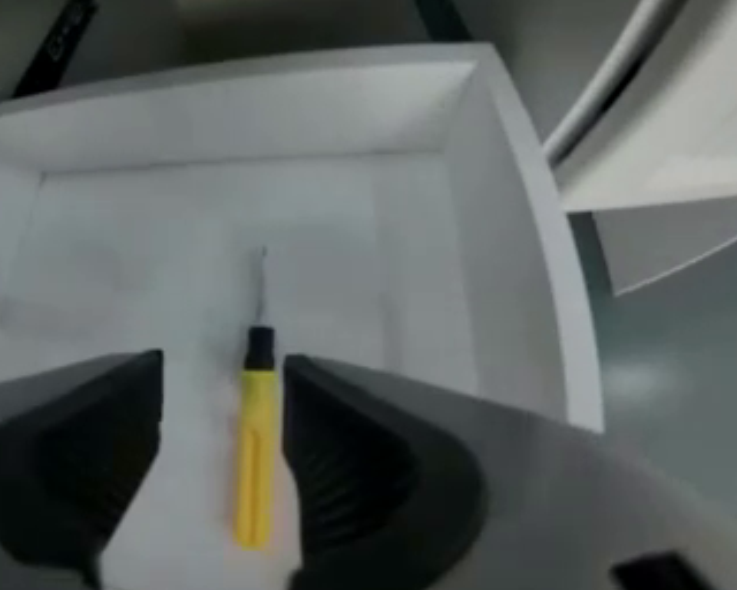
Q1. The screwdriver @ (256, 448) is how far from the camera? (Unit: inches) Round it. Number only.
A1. 7

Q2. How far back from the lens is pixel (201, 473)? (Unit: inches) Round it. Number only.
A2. 7

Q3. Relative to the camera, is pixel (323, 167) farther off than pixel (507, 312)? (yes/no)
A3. Yes.

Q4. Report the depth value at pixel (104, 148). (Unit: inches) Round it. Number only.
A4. 6

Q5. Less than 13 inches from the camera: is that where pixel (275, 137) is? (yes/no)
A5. Yes.

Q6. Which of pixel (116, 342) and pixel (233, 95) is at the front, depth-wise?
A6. pixel (233, 95)

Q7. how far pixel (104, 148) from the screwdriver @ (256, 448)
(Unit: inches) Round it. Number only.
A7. 8

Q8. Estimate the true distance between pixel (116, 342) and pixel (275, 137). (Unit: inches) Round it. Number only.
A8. 6

